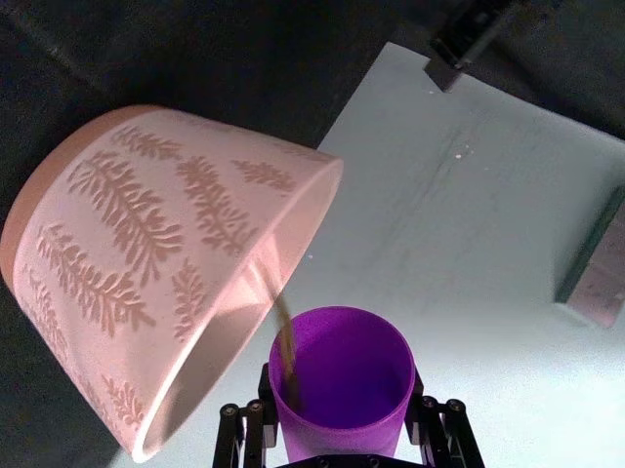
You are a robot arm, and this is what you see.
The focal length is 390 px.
### Please tell me the depth of pixel 160,298 as seen from the camera. A rough figure will do.
That's 95 millimeters.

### Depth ordering question: pixel 145,83 in front of pixel 29,97 relative to the camera?
no

### How far back from the lens is pixel 584,177? A rough figure will do.
Somewhere near 735 millimeters.

### How far into the scene is pixel 27,368, counting from the camera? A rough figure will do.
186 millimeters.

### How far is pixel 184,298 from me, looking through this camera? A rough figure will do.
That's 93 millimeters.

